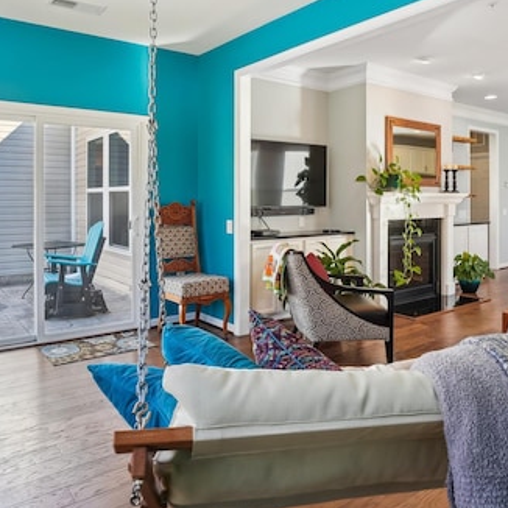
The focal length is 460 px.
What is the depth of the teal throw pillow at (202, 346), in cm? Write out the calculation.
Opposite edges: (163, 358), (255, 363)
Real size ≈ 30.3 cm
Size in the image = √((255 − 163)² + (363 − 358)²) = 92 px
Depth = focal length × real size / size in the image = 460 × 30.3 / 92 = 151.5 cm
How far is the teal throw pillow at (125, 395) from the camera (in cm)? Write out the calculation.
Opposite edges: (87, 366), (169, 425)
Real size ≈ 29.9 cm
Size in the image = √((169 − 87)² + (425 − 366)²) = 101 px
Depth = focal length × real size / size in the image = 460 × 29.9 / 101 = 136.2 cm
